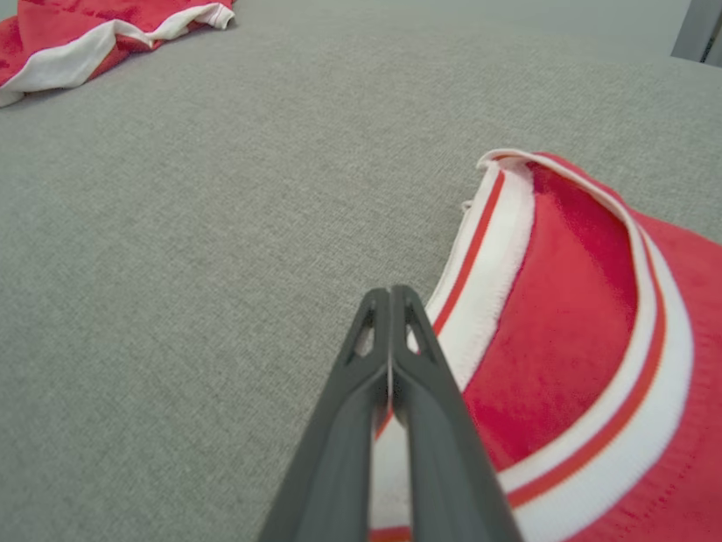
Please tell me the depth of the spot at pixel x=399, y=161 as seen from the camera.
approx. 22.2 cm
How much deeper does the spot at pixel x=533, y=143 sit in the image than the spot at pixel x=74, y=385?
approx. 4.1 cm
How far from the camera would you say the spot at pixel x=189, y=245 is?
approx. 20.8 cm
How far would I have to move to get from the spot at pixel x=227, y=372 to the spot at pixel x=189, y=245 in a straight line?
approx. 7.3 cm
